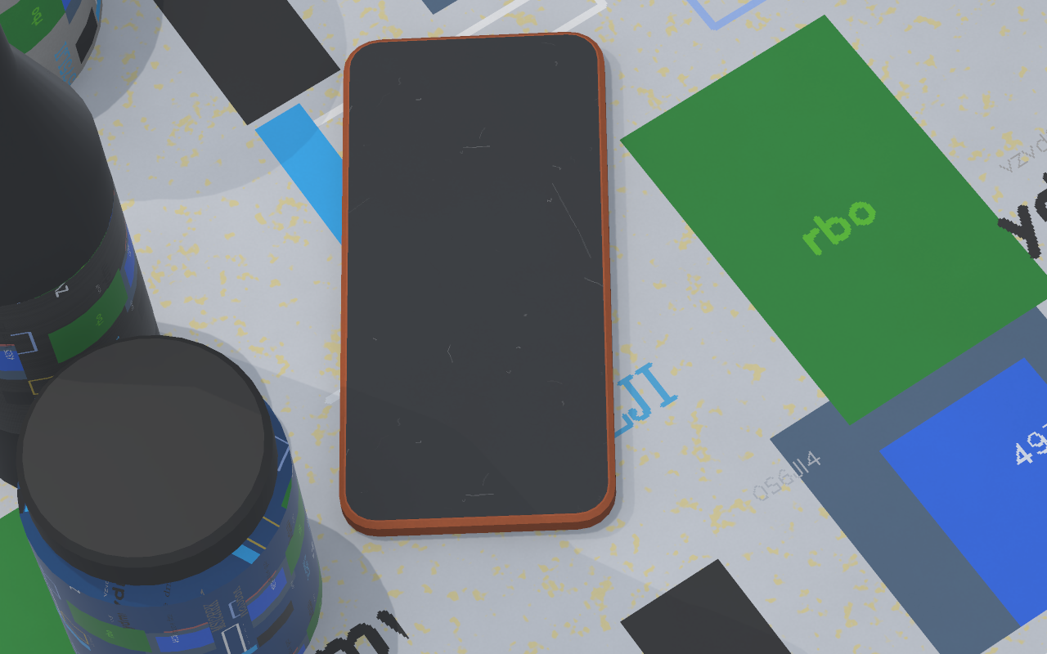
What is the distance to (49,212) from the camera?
0.962m

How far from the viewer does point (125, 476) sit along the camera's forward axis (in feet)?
3.202

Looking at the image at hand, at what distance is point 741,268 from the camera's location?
3.635ft

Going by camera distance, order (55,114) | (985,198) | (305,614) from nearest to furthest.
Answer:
(55,114)
(305,614)
(985,198)

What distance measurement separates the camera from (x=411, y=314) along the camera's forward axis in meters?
1.098

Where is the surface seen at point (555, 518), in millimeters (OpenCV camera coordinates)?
(9, 53, 1067)

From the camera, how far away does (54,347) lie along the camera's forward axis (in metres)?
1.010

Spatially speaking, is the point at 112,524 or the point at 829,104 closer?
the point at 112,524

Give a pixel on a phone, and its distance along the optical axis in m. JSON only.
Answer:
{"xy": [475, 287], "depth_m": 1.101}

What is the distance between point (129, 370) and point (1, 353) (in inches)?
1.57

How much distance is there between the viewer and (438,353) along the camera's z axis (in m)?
1.092

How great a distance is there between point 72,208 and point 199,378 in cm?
5.6

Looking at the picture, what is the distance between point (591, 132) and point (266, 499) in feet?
0.634

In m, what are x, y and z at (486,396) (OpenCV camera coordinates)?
(-0.010, 0.020, 1.084)

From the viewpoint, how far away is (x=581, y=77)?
1.131m

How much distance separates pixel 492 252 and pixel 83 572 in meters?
0.181

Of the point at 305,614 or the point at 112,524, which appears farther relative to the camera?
the point at 305,614

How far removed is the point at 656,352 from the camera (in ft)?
3.599
